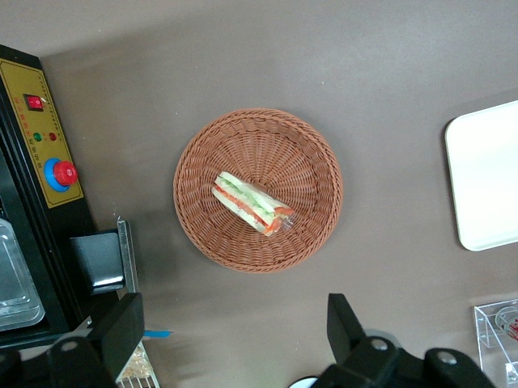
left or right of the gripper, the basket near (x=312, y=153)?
right
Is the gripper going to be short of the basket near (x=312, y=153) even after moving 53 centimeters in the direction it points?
no
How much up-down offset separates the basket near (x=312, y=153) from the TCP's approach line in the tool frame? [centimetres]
up 6.4 centimeters
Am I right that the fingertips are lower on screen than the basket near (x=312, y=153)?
yes
